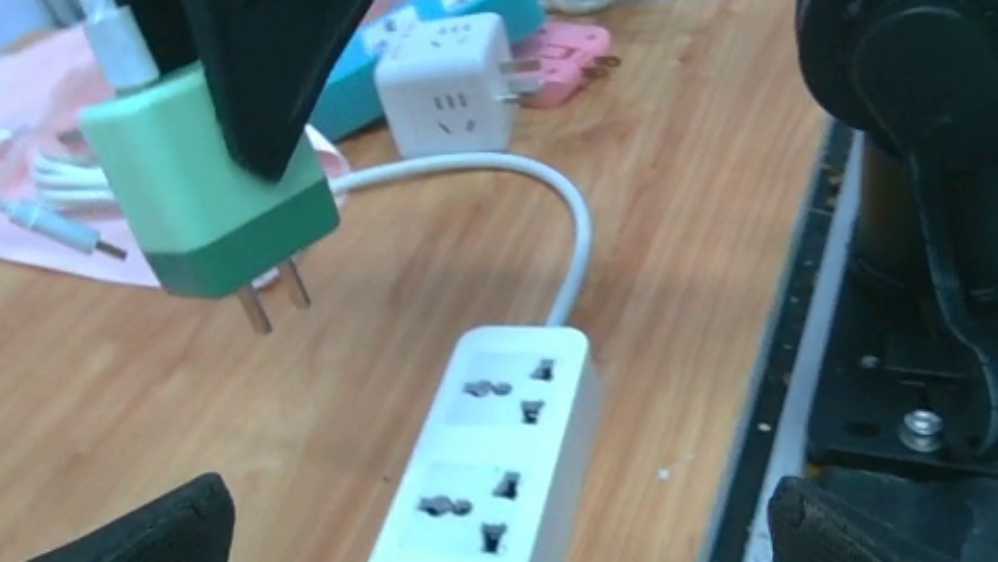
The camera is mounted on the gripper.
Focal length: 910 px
Prompt: Camera's-eye view: which sideways move, left or right, would risk hitting the green plug?
Response: left

Prompt: Should someone who says the green plug appears right of the gripper in the wrist camera view be corrected?
Response: yes

